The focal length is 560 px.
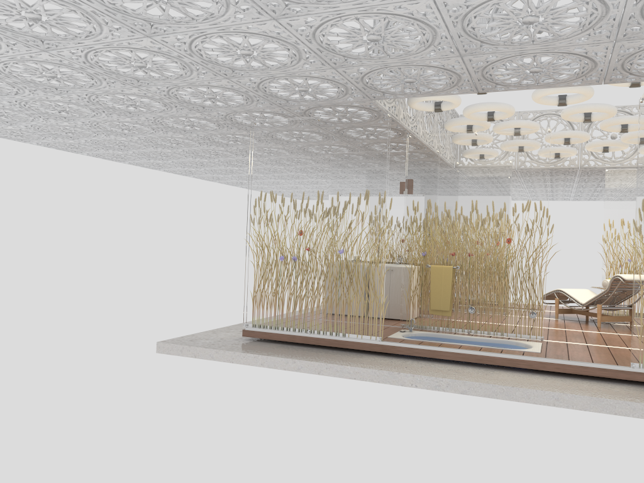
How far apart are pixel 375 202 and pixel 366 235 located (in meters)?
0.39

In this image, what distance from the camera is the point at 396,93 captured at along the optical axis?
20.4 ft

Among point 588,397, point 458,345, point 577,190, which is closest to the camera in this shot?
point 588,397

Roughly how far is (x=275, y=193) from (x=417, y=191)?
6.37 feet

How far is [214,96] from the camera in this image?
6.64 metres

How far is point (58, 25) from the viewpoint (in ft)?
15.0

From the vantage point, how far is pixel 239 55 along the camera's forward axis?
5.17 metres

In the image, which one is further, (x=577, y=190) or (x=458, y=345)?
(x=577, y=190)

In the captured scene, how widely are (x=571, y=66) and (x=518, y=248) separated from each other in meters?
2.48

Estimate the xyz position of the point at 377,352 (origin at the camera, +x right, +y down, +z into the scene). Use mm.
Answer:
(647, 1305, 6555)

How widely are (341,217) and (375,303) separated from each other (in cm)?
108

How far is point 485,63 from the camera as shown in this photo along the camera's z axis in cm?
511

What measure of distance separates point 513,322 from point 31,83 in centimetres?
638

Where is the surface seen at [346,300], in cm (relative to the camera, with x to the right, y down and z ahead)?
(29, 69, 649)

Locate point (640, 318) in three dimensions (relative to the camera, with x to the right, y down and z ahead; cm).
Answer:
(305, 74, 533)

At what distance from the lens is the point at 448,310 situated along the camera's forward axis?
23.6 ft

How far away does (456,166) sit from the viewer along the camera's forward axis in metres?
7.27

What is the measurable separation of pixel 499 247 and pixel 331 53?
3.45 m

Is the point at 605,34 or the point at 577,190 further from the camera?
the point at 577,190

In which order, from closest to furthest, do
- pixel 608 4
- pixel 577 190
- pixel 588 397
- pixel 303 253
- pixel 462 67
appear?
pixel 608 4, pixel 588 397, pixel 462 67, pixel 303 253, pixel 577 190

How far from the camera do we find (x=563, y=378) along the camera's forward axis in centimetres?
553

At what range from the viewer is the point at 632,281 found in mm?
8203

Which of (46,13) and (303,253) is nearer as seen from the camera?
(46,13)
